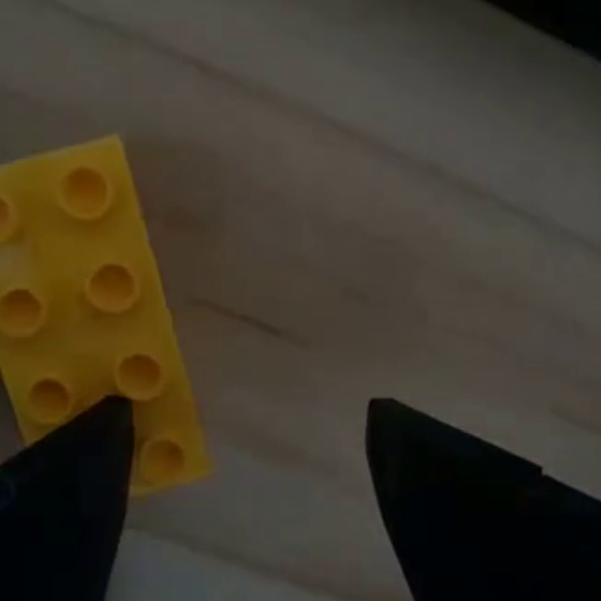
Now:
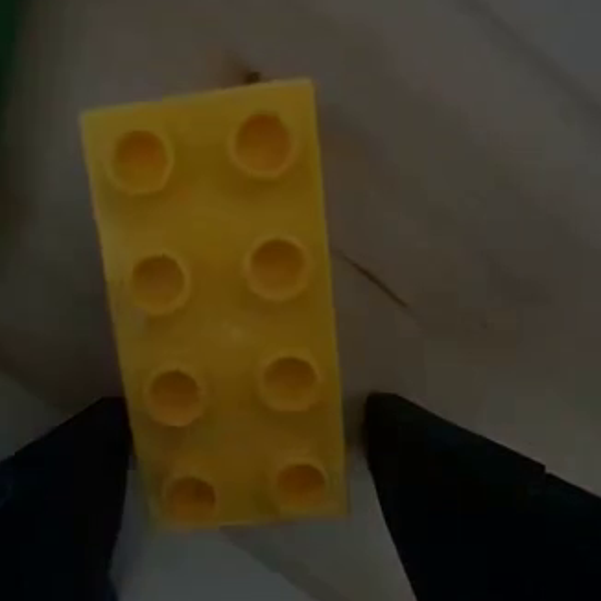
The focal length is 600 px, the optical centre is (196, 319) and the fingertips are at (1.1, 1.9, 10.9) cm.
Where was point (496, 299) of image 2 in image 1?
[347, 304]
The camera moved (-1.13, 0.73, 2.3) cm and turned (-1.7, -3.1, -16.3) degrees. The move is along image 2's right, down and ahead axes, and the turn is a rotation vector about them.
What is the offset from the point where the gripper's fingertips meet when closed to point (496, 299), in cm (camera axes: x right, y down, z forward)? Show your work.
In image 1: (347, 304)
Lens distortion: small
With the camera's turn undone = (347, 304) rotated by (1.7, 3.1, 16.3) degrees = (382, 334)
Shift in x = 382 − 496 = -114 px
Pixels from centre = 382 − 196 = 186 px
Depth = (focal length × move right − pixels from centre × move ahead) / shift = (600 × (-1.13) − 186 × 2.3) / (-114) = (-678 − 427.8) / (-114) = -1105.8 / (-114) = 9.7 cm
Right of the camera = (x − centre x) × depth / focal length = (496 − 196) × 9.7 / 600 = 4.8 cm
Down from the camera = (y − centre y) × depth / focal length = (299 − 319) × 9.7 / 600 = -0.3 cm
Offset = (right, down, depth) − fingertips = (4.8, -0.3, 9.7) − (1.1, 1.9, 10.9) = (3.7, -2.2, -1.2) cm
Between the fingers? no
